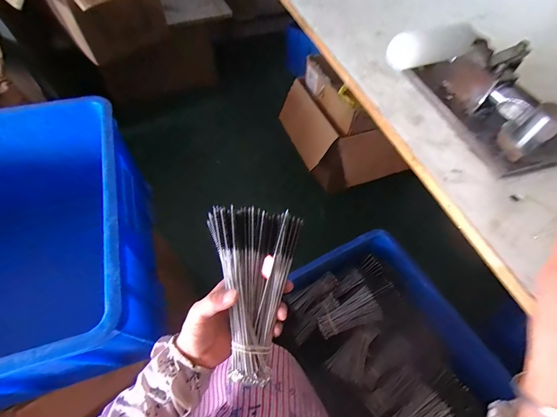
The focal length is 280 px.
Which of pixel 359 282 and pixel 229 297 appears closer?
pixel 229 297

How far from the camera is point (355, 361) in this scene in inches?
24.23

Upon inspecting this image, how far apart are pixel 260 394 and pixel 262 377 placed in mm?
142

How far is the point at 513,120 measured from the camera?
293 mm

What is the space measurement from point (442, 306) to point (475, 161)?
1.515 feet

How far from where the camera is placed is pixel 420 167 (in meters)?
0.307

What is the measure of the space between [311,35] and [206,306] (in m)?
0.445

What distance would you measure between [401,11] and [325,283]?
59.1 cm

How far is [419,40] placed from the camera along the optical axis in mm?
224

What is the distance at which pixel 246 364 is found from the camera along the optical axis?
0.302 meters

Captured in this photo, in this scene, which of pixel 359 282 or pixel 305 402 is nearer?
pixel 305 402

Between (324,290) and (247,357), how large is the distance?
0.430m

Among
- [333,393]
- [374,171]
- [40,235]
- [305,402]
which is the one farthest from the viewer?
[374,171]

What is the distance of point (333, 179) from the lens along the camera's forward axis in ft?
3.256

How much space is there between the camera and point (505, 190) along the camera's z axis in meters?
0.278

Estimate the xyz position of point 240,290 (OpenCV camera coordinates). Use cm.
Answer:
(-4.5, 9.8, 33.0)

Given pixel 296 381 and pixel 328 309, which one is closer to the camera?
pixel 296 381

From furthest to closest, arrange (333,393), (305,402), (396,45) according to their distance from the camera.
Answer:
1. (333,393)
2. (305,402)
3. (396,45)

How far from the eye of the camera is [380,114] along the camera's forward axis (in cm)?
34.6

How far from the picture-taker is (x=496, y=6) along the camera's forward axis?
519mm

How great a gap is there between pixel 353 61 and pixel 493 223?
282 millimetres

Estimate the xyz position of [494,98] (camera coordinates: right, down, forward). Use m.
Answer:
(0.235, -0.120, 0.304)

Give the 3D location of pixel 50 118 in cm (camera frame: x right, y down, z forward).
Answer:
(-39.0, -15.4, 47.5)
